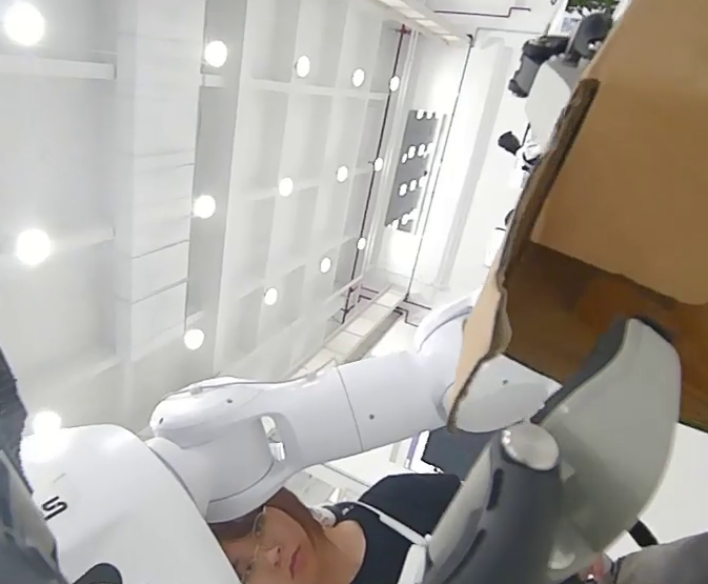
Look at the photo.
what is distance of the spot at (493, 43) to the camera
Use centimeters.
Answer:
About 655.7 centimeters from the camera.
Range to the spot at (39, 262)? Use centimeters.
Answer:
It's 385.4 centimeters away.
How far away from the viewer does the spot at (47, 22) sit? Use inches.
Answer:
It's roughly 133.5 inches from the lens.
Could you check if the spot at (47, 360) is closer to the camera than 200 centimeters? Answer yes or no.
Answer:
No.
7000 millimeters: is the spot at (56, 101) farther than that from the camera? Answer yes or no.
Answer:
No.
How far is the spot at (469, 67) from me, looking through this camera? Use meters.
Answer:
It's 6.691 meters away.
